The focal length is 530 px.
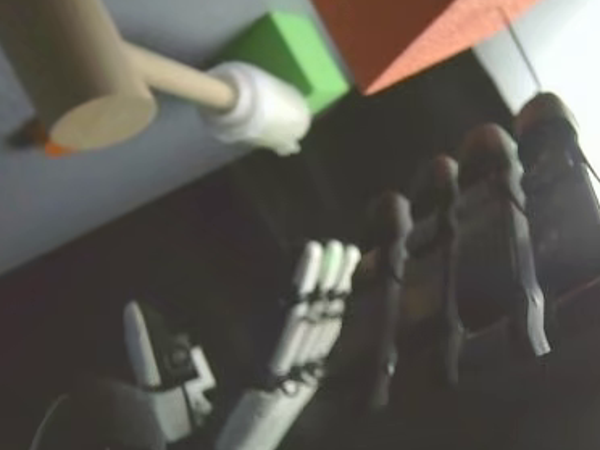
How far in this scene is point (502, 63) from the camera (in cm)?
67.1

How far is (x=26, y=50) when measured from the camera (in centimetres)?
21.0

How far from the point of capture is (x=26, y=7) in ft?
0.690

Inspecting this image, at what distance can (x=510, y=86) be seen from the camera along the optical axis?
2.184ft

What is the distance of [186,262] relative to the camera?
836 millimetres

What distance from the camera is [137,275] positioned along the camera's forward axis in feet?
2.706

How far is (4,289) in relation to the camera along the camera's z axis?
815 millimetres
